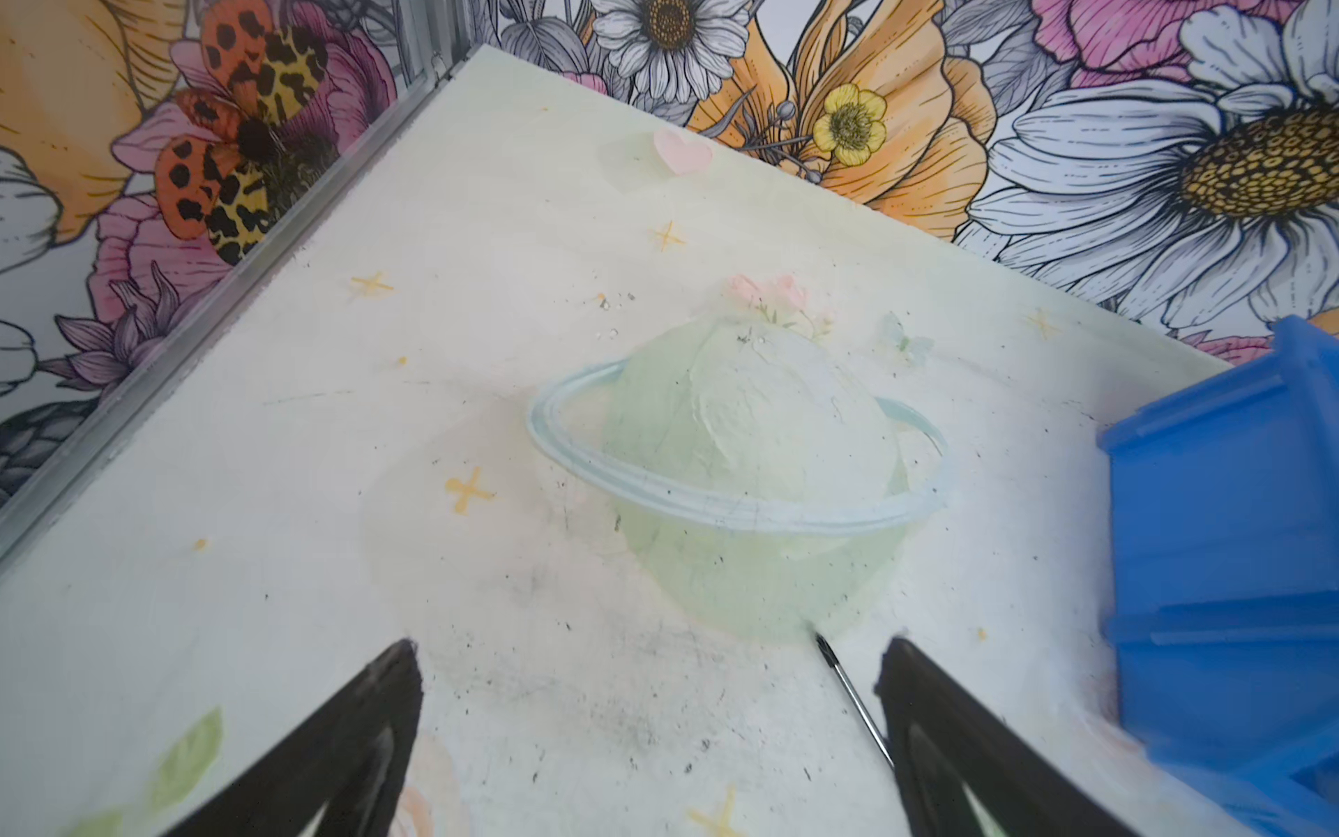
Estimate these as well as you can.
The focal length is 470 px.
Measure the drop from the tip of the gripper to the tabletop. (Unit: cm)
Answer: 14.7
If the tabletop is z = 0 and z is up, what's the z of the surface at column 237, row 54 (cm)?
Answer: 5.3
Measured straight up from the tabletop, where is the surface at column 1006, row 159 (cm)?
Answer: 6.5
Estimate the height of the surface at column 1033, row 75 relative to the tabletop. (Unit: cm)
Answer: 11.6
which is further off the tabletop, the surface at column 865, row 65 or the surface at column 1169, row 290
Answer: surface at column 865, row 65
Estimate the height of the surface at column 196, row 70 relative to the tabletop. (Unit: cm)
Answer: 5.8
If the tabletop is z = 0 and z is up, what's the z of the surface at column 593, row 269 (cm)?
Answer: 0.0
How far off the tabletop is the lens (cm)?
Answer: 25.2
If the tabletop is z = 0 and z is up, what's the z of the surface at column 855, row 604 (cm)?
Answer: 0.0
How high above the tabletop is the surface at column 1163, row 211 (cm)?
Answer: 7.4
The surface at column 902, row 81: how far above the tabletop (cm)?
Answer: 8.3
